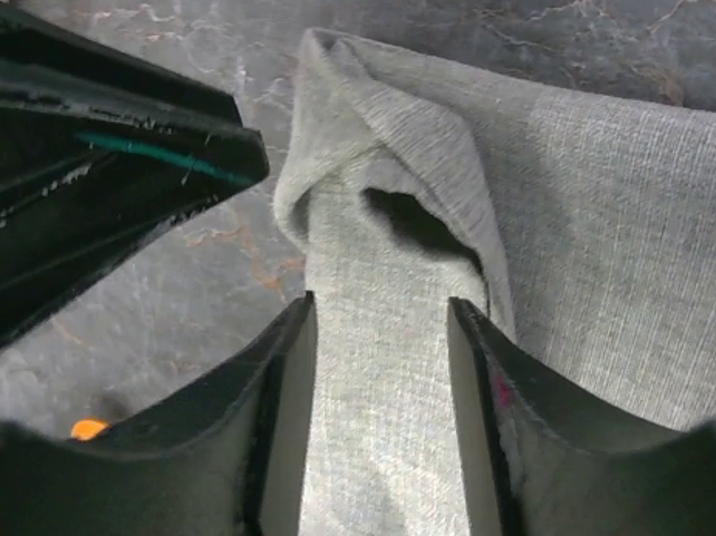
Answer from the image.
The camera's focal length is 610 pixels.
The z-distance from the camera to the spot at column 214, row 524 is 67 mm.
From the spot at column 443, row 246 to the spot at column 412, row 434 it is 71 mm.
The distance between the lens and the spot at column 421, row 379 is 197 mm.
